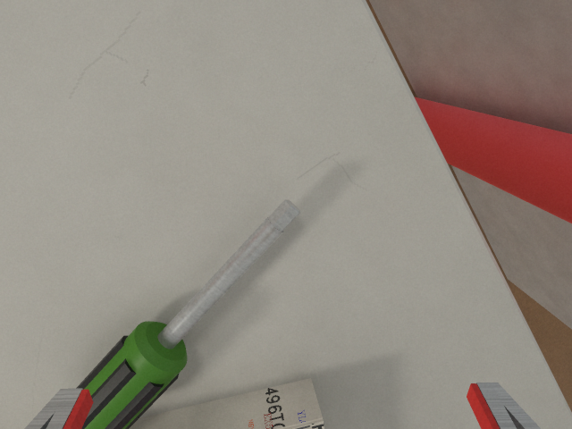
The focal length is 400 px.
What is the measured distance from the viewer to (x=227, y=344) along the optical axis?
0.604 ft

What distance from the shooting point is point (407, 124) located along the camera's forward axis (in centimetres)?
15.8

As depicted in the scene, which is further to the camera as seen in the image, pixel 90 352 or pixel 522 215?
pixel 522 215

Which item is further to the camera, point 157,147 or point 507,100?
point 507,100

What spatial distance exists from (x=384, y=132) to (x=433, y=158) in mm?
25

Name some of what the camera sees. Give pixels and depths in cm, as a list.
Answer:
- screwdriver (160, 348): 15.6 cm

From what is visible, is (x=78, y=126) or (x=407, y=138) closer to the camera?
(x=78, y=126)

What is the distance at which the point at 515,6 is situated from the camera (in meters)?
0.449

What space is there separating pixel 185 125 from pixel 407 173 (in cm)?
9.0

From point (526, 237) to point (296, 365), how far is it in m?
0.786

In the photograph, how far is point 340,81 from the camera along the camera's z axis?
0.148m

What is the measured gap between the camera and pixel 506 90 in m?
0.563

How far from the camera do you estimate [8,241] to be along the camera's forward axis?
150 mm

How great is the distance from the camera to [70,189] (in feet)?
0.481

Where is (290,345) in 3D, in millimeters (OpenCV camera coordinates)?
(2, 62, 190)

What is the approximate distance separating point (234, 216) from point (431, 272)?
0.315 ft

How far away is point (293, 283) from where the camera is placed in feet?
0.583

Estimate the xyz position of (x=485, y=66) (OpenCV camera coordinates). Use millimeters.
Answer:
(284, -210, 572)
